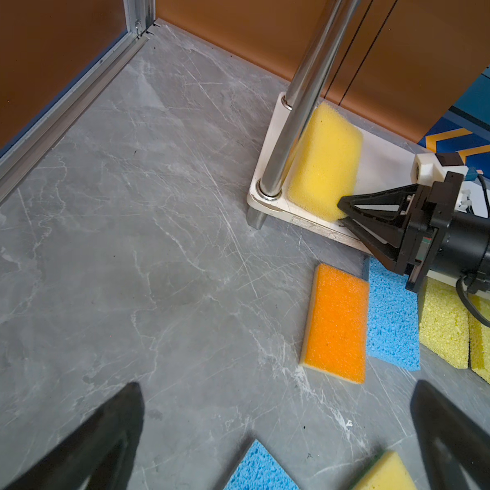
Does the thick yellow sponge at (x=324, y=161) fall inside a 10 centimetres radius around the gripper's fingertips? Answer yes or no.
No

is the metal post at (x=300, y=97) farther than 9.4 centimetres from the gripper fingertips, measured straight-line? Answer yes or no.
Yes

